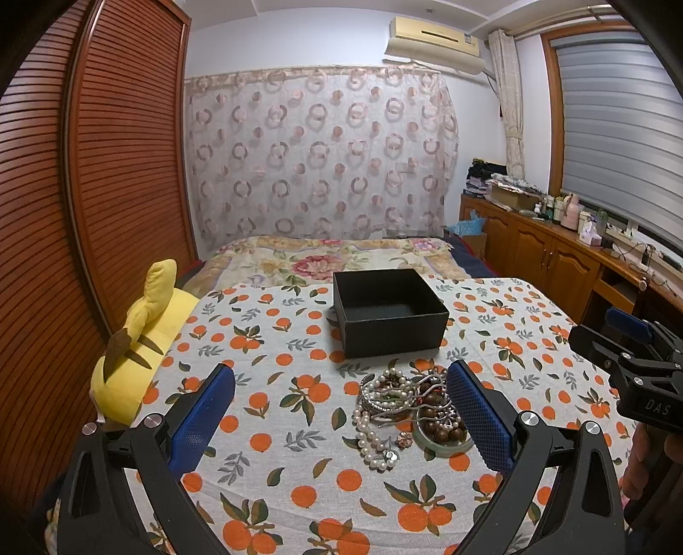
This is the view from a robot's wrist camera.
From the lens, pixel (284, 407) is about 25 centimeters away.
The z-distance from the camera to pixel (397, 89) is 166 centimeters.
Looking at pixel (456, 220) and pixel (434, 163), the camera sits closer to pixel (434, 163).
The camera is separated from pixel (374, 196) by 210 centimeters.
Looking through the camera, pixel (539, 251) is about 128 centimeters away.
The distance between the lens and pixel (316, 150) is 188 centimeters.
